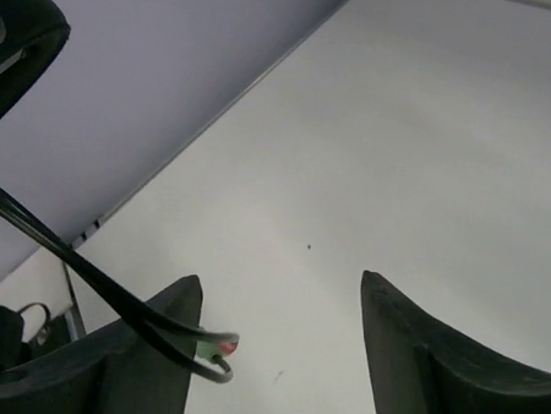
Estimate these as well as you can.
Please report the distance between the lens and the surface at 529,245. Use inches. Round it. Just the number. 16
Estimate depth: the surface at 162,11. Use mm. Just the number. 742
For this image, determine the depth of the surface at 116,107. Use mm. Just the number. 785
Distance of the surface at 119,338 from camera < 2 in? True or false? False.
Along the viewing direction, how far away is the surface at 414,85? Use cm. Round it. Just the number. 60
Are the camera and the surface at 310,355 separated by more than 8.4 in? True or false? True.
